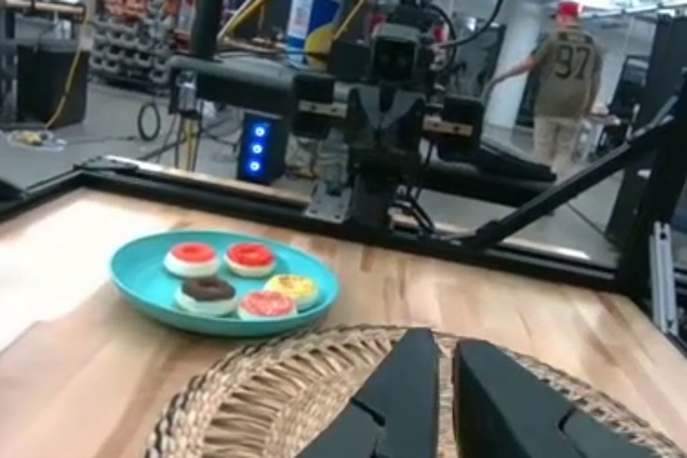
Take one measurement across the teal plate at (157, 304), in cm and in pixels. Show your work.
True span ~ 16.1 cm
Edges: (112, 274), (336, 293)
Span in pixels = sqrt((336 - 112)**2 + (293 - 274)**2) = 225 px
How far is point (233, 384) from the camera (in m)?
0.345
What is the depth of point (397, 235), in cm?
64.3
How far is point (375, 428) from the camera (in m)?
0.068
